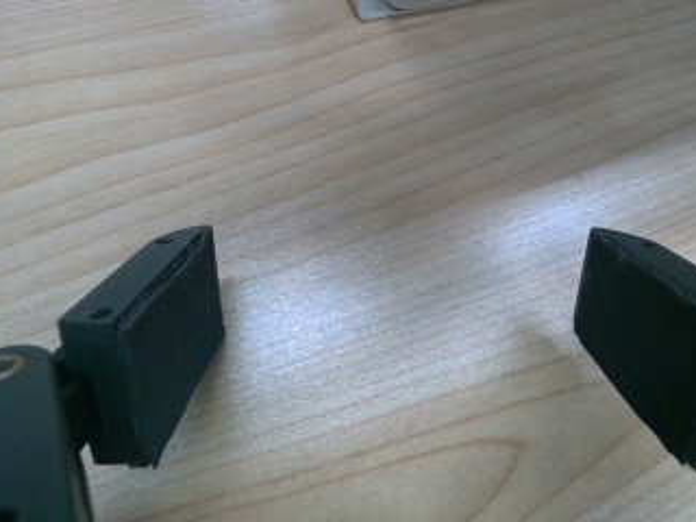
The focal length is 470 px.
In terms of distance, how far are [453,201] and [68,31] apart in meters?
0.119

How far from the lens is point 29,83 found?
12.8cm

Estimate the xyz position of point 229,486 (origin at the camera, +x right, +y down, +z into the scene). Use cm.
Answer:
(-2.3, 4.3, 9.1)

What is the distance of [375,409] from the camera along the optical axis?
0.320ft

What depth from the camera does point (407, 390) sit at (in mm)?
100

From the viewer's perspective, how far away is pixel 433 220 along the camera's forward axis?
0.116 m

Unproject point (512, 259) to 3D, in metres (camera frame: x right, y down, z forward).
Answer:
(0.040, 0.000, 0.113)

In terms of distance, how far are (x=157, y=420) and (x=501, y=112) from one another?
0.115 metres

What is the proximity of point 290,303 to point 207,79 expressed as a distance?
7.0cm

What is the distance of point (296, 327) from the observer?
104 millimetres

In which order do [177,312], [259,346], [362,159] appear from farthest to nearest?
[362,159] > [259,346] > [177,312]

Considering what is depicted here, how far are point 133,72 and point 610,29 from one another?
5.79 inches

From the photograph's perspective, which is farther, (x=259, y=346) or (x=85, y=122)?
(x=85, y=122)

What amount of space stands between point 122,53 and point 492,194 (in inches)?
4.30

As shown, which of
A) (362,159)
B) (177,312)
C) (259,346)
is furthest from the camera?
(362,159)

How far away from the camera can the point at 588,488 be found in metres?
0.093

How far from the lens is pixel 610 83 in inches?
5.45

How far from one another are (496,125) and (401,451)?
0.090 meters

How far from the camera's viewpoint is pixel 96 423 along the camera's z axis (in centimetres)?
6.5

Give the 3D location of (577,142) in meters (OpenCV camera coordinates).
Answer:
(0.064, -0.033, 0.129)

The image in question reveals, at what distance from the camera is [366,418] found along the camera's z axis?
97 millimetres

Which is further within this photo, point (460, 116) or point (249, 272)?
point (460, 116)
